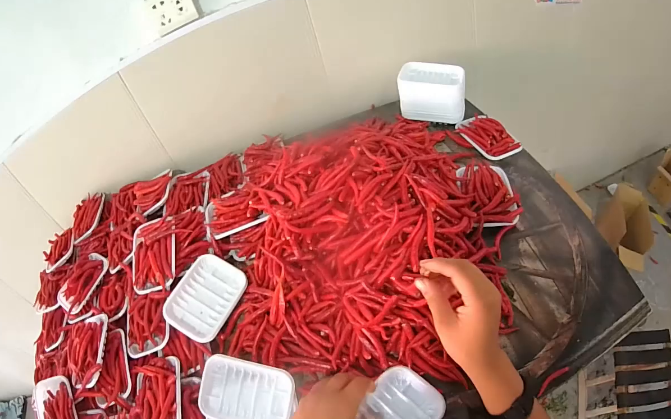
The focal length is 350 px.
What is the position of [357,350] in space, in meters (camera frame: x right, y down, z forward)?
(0.029, 0.183, 0.425)

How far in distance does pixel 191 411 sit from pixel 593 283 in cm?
63.2

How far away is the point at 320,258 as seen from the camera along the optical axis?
51.1 cm

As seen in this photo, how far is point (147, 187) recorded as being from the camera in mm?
663

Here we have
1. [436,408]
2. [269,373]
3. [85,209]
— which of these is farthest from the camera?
[85,209]

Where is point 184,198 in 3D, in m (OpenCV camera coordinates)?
(-0.308, -0.029, 0.660)

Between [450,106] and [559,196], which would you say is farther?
[450,106]

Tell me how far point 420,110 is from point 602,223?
45.48 inches

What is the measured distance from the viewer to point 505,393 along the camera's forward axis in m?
0.290

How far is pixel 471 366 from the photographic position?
299mm

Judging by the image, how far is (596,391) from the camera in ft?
2.871

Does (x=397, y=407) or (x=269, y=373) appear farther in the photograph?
(x=269, y=373)

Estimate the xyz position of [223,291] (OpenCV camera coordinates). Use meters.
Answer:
(-0.182, 0.130, 0.527)

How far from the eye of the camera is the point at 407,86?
67.2cm

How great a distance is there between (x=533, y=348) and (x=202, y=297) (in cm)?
50.5

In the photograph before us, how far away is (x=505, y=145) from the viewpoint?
61.6 cm

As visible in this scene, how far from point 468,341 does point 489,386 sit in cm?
5.9

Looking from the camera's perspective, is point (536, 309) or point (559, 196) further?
point (559, 196)

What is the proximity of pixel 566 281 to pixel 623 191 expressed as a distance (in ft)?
3.502

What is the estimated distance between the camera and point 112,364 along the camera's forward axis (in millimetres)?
438

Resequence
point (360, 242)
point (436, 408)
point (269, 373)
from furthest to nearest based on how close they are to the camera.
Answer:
1. point (360, 242)
2. point (269, 373)
3. point (436, 408)

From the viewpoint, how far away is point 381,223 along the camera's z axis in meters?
0.485

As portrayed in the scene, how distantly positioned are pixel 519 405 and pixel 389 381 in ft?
0.569
